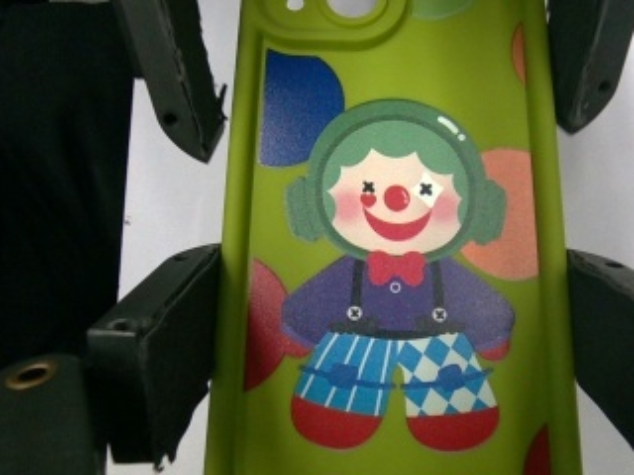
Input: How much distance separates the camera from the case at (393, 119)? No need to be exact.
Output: roughly 9 centimeters
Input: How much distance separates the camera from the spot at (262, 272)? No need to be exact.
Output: roughly 8 centimeters
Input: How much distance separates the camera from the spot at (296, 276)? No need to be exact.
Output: roughly 8 centimeters
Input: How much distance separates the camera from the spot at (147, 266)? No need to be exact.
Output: roughly 17 centimeters
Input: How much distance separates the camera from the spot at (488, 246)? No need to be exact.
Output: roughly 8 centimeters
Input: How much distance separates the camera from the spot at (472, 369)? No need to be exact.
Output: roughly 8 centimeters
